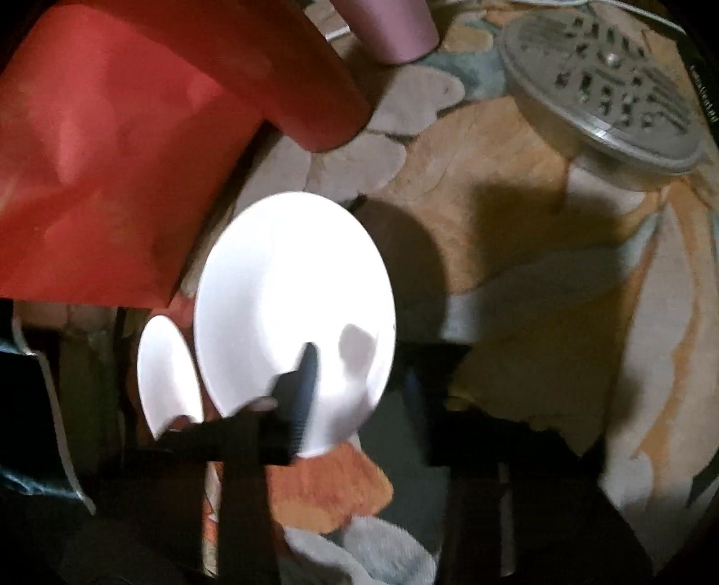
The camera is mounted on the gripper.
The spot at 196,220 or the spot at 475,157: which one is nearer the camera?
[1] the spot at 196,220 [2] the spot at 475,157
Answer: 2
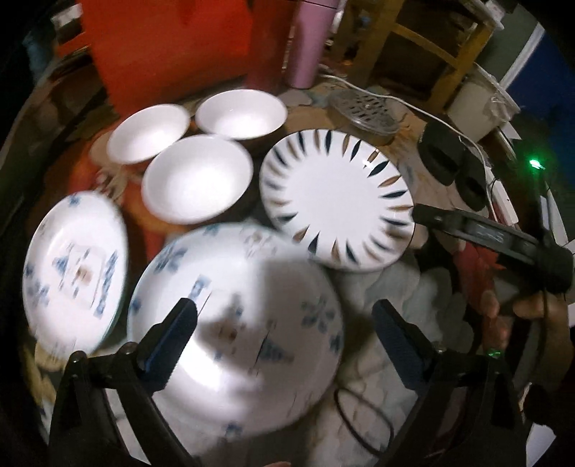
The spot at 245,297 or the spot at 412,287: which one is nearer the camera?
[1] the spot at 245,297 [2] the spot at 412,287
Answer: 1
